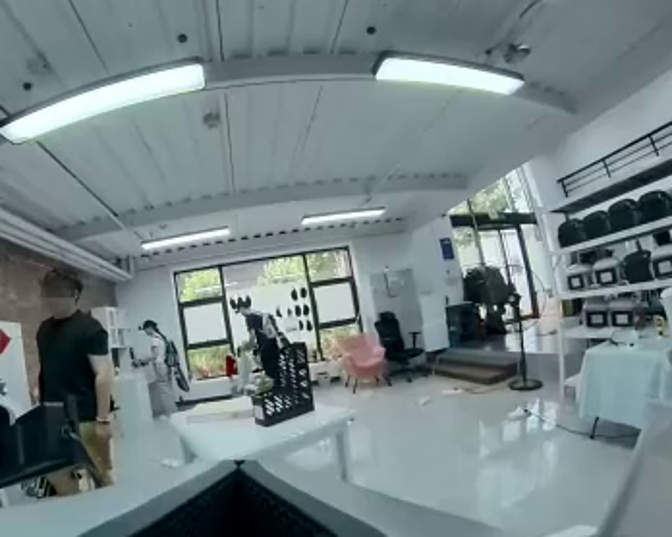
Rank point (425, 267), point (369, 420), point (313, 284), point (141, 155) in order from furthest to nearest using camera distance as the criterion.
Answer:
point (425, 267) → point (313, 284) → point (369, 420) → point (141, 155)

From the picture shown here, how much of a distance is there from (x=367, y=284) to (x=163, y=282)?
133.66 inches

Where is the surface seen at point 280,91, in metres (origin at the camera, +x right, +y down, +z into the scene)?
(-0.352, -1.385, 2.158)

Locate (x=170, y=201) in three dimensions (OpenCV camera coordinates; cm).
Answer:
(-195.4, -89.1, 320.7)

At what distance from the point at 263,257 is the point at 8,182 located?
3571 millimetres

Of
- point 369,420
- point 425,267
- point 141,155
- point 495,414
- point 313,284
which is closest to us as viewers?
point 141,155

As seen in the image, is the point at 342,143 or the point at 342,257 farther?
the point at 342,257

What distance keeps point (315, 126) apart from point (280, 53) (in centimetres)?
94.7

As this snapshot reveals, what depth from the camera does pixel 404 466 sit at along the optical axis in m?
1.988

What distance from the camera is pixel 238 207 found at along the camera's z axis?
350.6 cm

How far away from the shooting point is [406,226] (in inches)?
212.06

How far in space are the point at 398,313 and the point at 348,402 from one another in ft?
6.343

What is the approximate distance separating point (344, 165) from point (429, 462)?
317.7cm

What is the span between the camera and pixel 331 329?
4.776 meters

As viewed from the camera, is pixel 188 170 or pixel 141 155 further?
pixel 188 170

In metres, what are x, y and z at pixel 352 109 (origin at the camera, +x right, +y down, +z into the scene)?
(0.199, -1.416, 2.602)

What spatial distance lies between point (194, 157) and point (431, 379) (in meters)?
4.419

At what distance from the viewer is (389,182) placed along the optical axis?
4186 mm

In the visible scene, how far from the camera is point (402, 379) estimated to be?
4.706 meters

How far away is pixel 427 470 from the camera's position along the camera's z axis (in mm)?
1889

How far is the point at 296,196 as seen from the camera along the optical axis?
3756 millimetres

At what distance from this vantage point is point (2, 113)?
1.071 m
